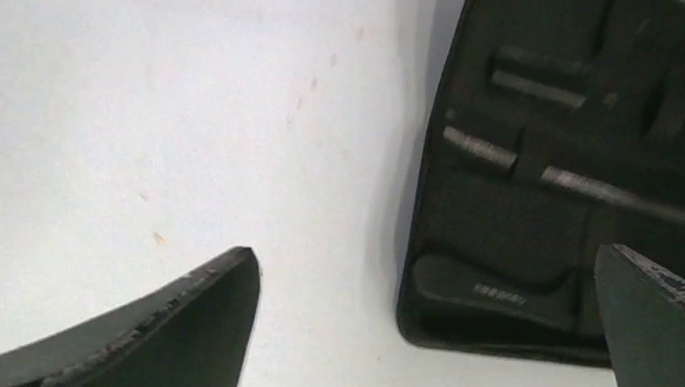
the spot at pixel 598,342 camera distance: 299 mm
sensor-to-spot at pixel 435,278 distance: 280 mm
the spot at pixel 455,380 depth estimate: 295 mm
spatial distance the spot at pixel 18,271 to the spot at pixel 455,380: 197 mm
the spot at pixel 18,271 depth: 252 mm
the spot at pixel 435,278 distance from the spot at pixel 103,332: 200 mm
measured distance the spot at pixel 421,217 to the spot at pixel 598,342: 119 mm
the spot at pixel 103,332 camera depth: 98 mm
